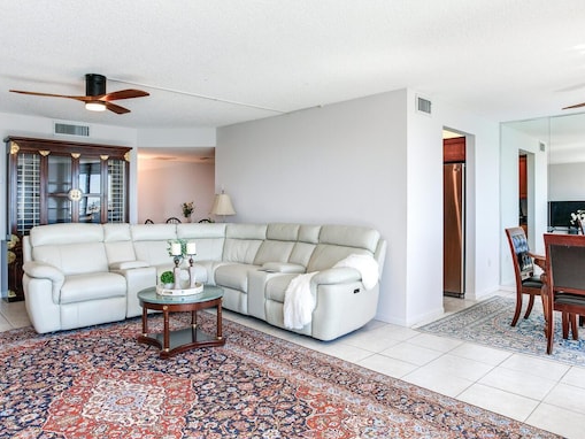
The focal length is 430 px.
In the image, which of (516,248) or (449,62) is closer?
(449,62)

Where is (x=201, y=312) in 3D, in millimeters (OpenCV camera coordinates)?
(-1056, 1071, 5101)

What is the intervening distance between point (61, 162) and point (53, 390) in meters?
3.99

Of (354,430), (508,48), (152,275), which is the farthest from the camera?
(152,275)

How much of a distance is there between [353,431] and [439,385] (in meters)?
0.92

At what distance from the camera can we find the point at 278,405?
107 inches

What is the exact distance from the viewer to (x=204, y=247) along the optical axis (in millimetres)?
5917

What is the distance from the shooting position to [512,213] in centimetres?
628

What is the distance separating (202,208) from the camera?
9683mm

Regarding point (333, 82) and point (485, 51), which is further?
point (333, 82)

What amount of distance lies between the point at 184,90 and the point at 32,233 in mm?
2322

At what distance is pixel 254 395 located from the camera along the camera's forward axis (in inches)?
112

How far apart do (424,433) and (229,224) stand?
426cm

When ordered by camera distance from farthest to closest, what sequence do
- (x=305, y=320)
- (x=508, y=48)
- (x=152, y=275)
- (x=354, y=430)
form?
(x=152, y=275) > (x=305, y=320) > (x=508, y=48) > (x=354, y=430)

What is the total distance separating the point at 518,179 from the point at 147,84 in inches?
206

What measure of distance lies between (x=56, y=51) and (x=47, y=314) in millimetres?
2382

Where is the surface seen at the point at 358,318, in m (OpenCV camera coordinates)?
(0.61, 0.93, 4.12)

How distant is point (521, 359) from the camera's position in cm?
353

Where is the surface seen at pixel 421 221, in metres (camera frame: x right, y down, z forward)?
(1.37, 0.01, 4.64)

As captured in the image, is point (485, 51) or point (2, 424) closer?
point (2, 424)

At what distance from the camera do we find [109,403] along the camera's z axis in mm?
2750

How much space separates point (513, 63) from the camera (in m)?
3.61

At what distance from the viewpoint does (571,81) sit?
161 inches
